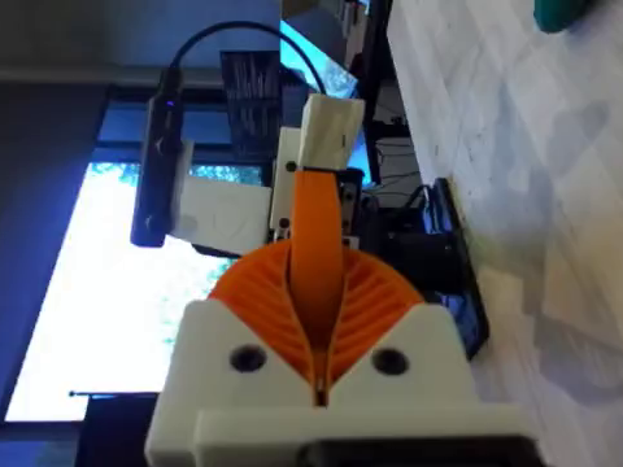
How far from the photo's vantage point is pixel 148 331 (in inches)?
102.09

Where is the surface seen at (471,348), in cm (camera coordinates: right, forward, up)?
(15.3, 45.7, -11.0)

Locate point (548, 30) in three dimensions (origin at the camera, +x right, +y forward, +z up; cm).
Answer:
(15.9, 31.7, 13.6)

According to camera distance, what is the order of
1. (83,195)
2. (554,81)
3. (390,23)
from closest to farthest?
(554,81) < (390,23) < (83,195)

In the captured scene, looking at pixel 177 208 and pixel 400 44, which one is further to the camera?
pixel 400 44

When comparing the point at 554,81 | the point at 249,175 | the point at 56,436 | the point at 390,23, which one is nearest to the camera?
the point at 554,81

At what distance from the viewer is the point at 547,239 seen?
1.144 feet

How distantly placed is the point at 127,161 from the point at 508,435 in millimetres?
3384

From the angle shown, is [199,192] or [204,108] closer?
[199,192]

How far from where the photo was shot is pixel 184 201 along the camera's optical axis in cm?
37.9

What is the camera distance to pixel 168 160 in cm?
36.6

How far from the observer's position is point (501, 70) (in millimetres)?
424

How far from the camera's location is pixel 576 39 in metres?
0.317

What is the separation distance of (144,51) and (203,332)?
353.4cm

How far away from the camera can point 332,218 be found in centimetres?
16.0

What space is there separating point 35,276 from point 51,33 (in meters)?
1.627

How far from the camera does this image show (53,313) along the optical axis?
2.553 meters

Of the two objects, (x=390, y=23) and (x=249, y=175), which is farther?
(x=249, y=175)

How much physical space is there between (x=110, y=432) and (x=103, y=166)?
193.2cm

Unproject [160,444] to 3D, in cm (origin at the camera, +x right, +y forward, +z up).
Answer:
(-2.8, 8.7, -3.9)

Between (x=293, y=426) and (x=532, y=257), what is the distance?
1.086ft

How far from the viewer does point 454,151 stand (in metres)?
0.533

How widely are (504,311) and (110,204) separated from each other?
294.3 centimetres
